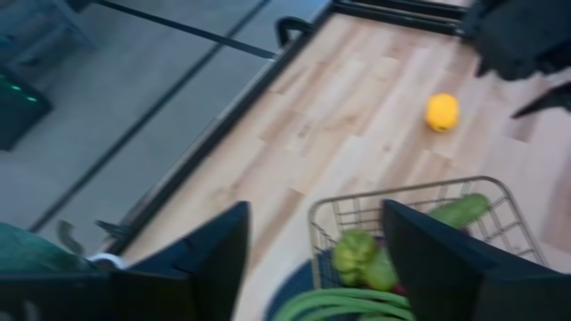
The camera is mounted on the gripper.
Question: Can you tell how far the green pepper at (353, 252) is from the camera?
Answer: 336 mm

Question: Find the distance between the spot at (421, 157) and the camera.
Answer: 490 mm

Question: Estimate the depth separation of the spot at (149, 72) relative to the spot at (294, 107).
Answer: 1681 mm

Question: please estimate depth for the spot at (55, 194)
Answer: 1841 mm

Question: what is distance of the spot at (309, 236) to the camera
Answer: 462 mm

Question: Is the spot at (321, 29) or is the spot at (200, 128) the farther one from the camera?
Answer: The spot at (200, 128)

